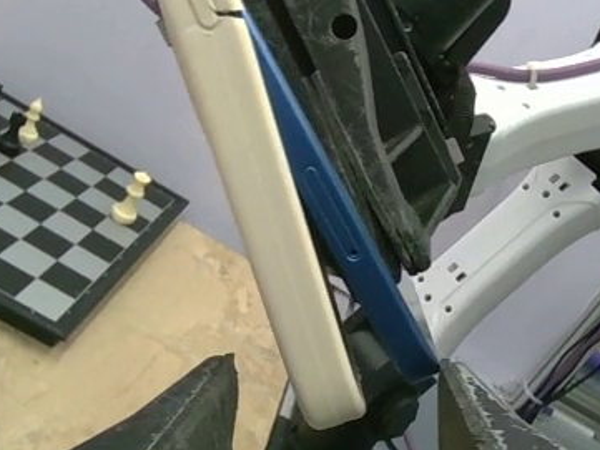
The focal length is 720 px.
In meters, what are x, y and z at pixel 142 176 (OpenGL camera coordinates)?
(-0.154, 0.047, -0.731)

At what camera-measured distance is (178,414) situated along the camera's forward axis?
4.32 inches

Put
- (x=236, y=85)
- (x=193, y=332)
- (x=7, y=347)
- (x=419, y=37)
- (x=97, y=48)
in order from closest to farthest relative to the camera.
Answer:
(x=236, y=85), (x=419, y=37), (x=7, y=347), (x=193, y=332), (x=97, y=48)

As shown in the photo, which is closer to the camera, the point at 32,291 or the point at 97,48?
the point at 32,291

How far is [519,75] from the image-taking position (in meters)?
0.421

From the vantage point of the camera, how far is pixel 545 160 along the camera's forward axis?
0.442 m

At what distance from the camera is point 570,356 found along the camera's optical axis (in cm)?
82.1

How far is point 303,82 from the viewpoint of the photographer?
204 mm

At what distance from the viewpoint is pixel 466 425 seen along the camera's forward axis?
103 millimetres

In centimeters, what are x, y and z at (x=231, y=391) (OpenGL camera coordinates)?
(-1.3, -3.3, -14.1)

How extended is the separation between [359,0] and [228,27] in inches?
4.75

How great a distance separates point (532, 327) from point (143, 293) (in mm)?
458

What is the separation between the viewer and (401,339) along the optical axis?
0.157 m

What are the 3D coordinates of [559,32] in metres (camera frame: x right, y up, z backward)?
(0.273, 0.202, -0.732)

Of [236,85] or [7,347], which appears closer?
[236,85]

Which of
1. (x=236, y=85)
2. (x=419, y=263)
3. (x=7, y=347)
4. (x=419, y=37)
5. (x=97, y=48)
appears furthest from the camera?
(x=97, y=48)

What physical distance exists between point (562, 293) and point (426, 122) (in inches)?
25.73

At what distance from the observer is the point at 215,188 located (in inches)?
33.93

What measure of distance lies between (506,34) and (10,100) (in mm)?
547

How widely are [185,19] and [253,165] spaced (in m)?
0.026

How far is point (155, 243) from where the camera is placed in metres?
0.765

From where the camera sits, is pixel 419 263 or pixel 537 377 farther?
pixel 537 377

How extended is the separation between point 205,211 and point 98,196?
5.61 inches
